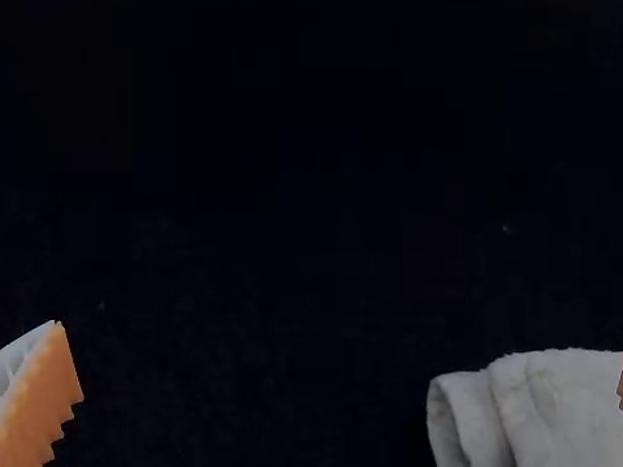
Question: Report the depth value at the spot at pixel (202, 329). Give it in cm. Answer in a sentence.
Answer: The depth of the spot at pixel (202, 329) is 25.9 cm.

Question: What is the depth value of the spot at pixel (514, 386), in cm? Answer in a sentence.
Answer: The distance between the lens and the spot at pixel (514, 386) is 21.4 cm.

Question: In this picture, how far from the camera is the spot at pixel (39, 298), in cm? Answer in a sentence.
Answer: The spot at pixel (39, 298) has a depth from the camera of 25.6 cm.

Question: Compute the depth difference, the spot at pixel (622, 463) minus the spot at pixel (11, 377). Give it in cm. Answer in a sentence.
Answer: How much farther the spot at pixel (622, 463) is than the spot at pixel (11, 377) from the camera: 9.5 cm.

